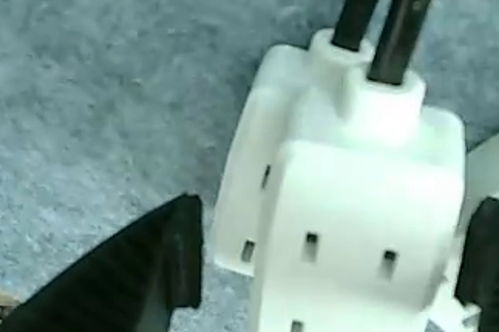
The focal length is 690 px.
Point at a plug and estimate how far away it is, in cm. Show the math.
Pixel: (365, 181)
Edges: (265, 194), (451, 239)
Span in the image = sqrt((451 - 265)^2 + (239 - 194)^2) = 191 px
Actual span: about 3.2 cm
Distance from the camera = focal length * actual span / span in the image = 690 * 3.2 / 191 = 11.6 cm
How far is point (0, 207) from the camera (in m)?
0.195
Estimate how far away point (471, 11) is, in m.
0.127
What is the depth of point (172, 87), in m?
0.154
